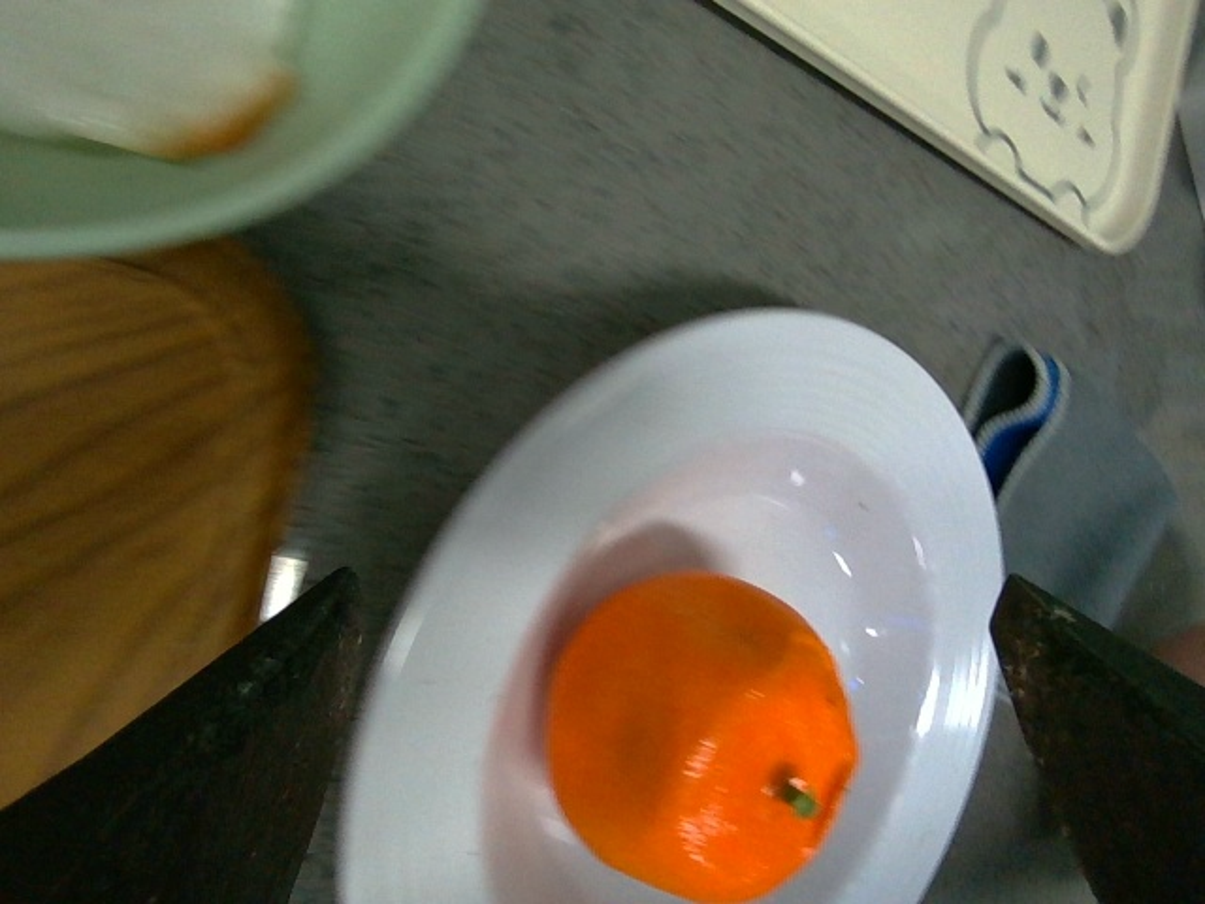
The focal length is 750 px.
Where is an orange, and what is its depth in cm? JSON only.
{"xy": [701, 737], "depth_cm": 14.3}
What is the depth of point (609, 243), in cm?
18.4
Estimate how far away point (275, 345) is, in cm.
13.4
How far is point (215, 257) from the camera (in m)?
0.13
